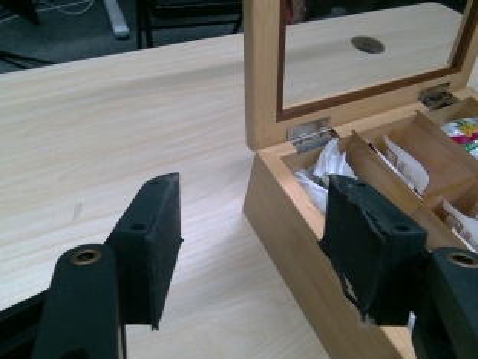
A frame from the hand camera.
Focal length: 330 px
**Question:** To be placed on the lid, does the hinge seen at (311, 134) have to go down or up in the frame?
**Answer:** Up.

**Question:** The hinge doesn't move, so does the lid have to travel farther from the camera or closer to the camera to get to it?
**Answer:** Closer.

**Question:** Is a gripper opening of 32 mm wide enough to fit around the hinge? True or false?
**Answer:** True.

